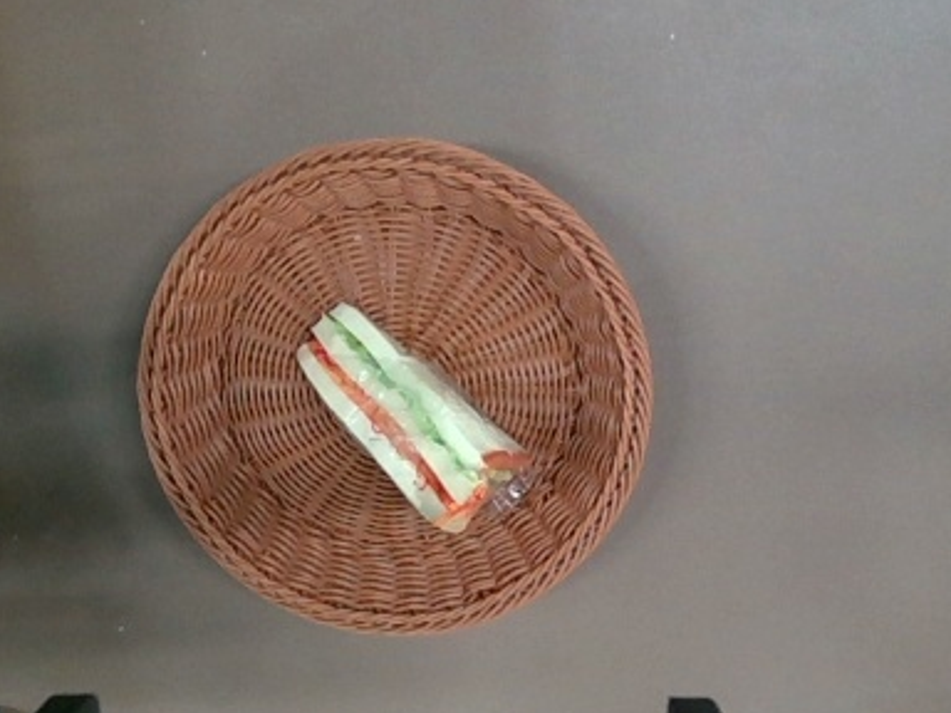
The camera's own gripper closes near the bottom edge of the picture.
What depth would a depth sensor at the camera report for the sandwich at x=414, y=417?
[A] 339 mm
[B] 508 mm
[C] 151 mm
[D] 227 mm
B
